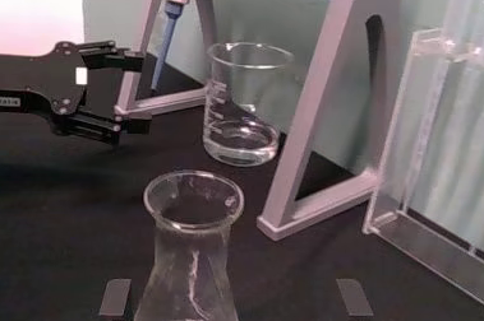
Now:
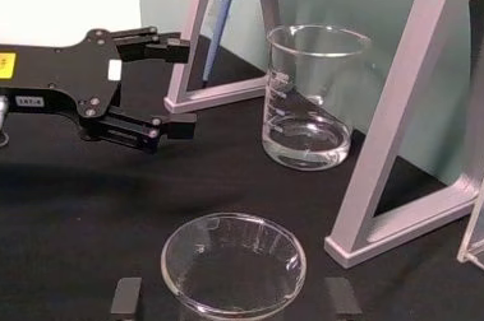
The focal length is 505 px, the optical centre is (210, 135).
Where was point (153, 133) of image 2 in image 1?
[116, 127]
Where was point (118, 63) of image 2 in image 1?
[84, 70]
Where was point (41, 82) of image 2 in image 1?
[18, 84]
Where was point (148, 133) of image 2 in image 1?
[112, 127]
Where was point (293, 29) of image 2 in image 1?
[229, 46]
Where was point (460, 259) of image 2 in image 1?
[365, 231]
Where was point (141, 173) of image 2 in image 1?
[97, 170]
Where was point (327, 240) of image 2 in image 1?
[259, 218]
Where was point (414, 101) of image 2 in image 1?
[324, 102]
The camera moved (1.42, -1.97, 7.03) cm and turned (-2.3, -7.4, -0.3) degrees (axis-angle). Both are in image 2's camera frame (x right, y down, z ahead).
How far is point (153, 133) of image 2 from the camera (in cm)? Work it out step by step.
In image 1: (116, 127)
Lens distortion: small
Corrected for the turn = (116, 127) rotated by (2.3, 7.4, 0.3) degrees = (182, 107)
Shift in x = 182 - 153 = 29 px
Pixels from centre = 182 - 210 = -28 px
Depth = (focal length × move right - pixels from centre × move ahead) / shift = (505 × 1.42 - (-28) × 7.03) / 29 = (717.1 - (-196.84)) / 29 = 913.94 / 29 = 31.5 cm
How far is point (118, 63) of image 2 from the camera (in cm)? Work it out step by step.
In image 1: (84, 70)
Lens distortion: small
Corrected for the turn = (84, 70) rotated by (2.3, 7.4, 0.3) degrees = (151, 51)
Shift in x = 151 - 118 = 33 px
Pixels from centre = 151 - 210 = -59 px
Depth = (focal length × move right - pixels from centre × move ahead) / shift = (505 × 1.42 - (-59) × 7.03) / 33 = (717.1 - (-414.77)) / 33 = 1131.87 / 33 = 34.3 cm
